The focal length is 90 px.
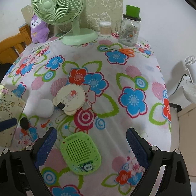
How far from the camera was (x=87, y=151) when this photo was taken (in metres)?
0.162

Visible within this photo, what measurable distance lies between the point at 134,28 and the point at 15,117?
49.6 centimetres

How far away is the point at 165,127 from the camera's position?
189 mm

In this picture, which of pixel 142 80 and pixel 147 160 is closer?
pixel 147 160

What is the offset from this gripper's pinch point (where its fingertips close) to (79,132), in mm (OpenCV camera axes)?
(-32, 30, 61)

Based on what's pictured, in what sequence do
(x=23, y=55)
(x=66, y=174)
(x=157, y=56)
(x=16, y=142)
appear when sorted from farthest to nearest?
(x=157, y=56) > (x=23, y=55) > (x=16, y=142) > (x=66, y=174)

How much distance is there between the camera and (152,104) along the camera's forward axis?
8.61 inches

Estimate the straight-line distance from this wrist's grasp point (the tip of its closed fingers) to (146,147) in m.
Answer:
0.080

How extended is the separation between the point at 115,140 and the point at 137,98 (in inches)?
4.64

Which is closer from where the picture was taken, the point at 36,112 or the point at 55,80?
the point at 36,112

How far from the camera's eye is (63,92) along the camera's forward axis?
22.3cm

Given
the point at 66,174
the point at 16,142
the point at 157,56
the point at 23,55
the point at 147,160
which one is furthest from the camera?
the point at 157,56

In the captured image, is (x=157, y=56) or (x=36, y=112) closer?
(x=36, y=112)

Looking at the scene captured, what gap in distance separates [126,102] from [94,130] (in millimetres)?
102

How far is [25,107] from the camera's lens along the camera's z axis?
0.698 ft

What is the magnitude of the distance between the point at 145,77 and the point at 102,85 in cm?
14.1

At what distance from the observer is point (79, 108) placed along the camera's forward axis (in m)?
0.209

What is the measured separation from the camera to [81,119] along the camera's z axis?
0.660ft

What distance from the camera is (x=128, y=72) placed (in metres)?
0.267

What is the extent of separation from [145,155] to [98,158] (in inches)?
4.89

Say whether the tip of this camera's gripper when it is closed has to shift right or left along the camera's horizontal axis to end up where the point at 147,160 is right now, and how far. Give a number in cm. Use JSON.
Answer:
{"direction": "right", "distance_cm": 5.1}

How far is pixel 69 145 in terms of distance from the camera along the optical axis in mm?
167

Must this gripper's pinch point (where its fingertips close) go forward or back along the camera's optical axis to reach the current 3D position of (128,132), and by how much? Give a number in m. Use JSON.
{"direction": "back", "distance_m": 0.023}

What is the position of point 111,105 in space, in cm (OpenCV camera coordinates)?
(3.2, 1.8, 21.7)

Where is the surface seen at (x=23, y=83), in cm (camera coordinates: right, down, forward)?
(-26.8, -6.0, 25.5)

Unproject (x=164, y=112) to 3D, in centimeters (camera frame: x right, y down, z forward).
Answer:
(18.9, 3.5, 20.9)

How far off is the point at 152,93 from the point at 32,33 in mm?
639
